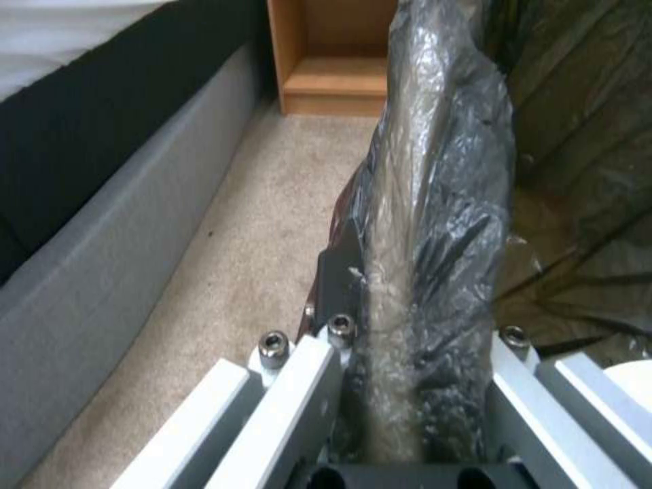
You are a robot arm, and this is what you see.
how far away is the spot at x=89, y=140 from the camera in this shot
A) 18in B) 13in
A
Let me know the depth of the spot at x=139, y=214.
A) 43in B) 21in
B
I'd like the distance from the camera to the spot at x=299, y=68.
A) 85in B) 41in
B
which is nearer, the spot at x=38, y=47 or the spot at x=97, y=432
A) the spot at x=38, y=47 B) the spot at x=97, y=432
A
